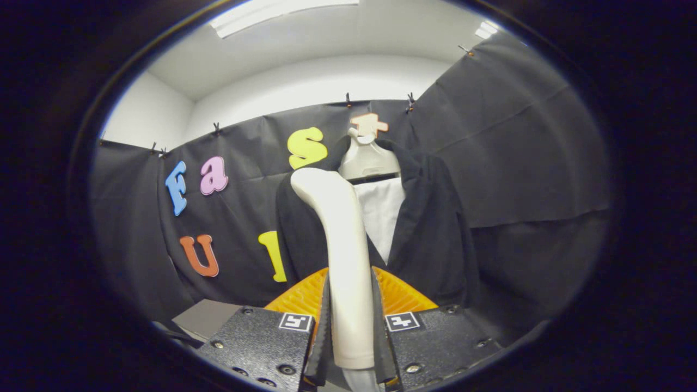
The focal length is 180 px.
Looking at this photo, what's the depth of the surface at 350,301, in centimetres?
Close to 10 cm.
which one closer to camera, the surface at 436,98 or the surface at 360,109?
The surface at 436,98.
I'm wondering how far the surface at 350,301 is from the surface at 360,109. [centimetres]
Somewhere around 100 cm.
the surface at 380,92 vs the surface at 490,127, which is further away
The surface at 380,92.
